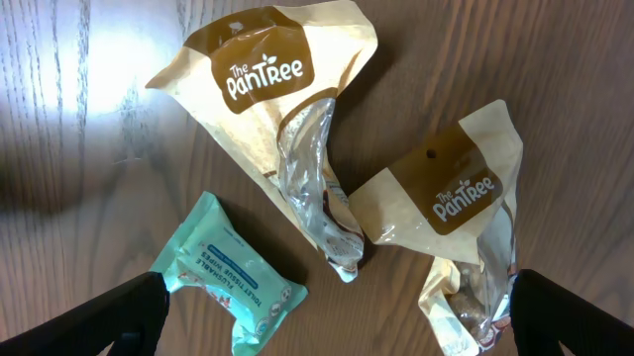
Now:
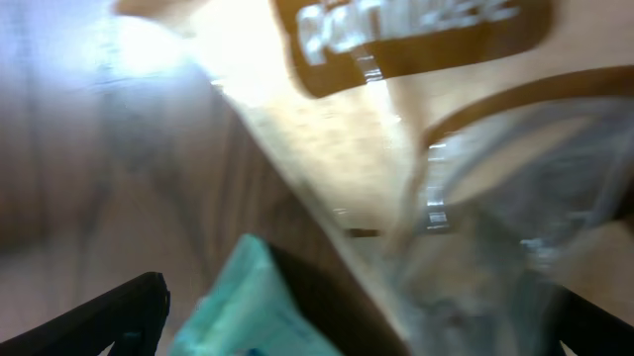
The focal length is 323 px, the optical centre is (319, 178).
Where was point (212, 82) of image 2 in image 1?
[186, 107]
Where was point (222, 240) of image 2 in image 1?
[191, 196]
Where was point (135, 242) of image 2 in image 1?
[137, 201]
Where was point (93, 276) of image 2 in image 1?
[107, 227]
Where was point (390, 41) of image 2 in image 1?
[261, 87]
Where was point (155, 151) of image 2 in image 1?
[153, 144]
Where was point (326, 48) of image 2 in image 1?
[237, 93]
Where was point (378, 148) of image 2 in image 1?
[263, 131]
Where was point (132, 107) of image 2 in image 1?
[142, 120]
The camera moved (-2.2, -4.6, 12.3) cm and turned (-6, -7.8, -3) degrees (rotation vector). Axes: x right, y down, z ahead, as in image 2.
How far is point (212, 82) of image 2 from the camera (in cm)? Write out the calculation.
Same point in image 1: (186, 107)
Lens distortion: small
Corrected for the turn = (186, 107) rotated by (6, 7.8, 3) degrees = (237, 69)
Disparity in x = 237 - 212 = 25 px
Pixels from centre = 237 - 319 = -82 px
Depth = (focal length × move right - pixels from centre × move ahead) / disparity = (323 × (-2.2) - (-82) × 12.3) / 25 = (-710.6 - (-1008.6)) / 25 = 298 / 25 = 11.9 cm
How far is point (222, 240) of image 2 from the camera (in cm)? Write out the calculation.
Same point in image 1: (191, 196)
Lens distortion: small
Corrected for the turn = (191, 196) rotated by (6, 7.8, 3) degrees = (240, 157)
Disparity in y = 157 - 240 = -83 px
Pixels from centre = 157 - 178 = -21 px
Depth = (focal length × move down - pixels from centre × move ahead) / disparity = (323 × (-4.6) - (-21) × 12.3) / (-83) = (-1485.8 - (-258.3)) / (-83) = -1227.5 / (-83) = 14.8 cm
